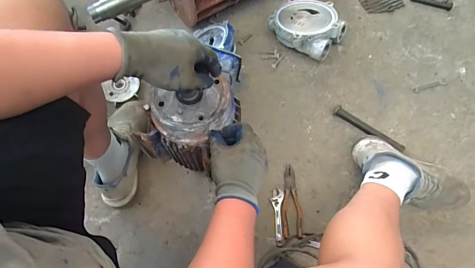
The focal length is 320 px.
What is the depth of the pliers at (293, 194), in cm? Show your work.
Opposite edges: (287, 164), (288, 237)
Actual size parallel to the image plane ≈ 19.1 cm
Apparent size = √((288 - 287)² + (237 - 164)²) = 73 px
Depth = focal length × actual size / apparent size = 320 × 19.1 / 73 = 83.7 cm
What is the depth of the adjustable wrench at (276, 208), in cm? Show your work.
Opposite edges: (277, 188), (276, 245)
Actual size parallel to the image plane ≈ 14.9 cm
Apparent size = √((277 - 276)² + (245 - 188)²) = 57 px
Depth = focal length × actual size / apparent size = 320 × 14.9 / 57 = 83.6 cm
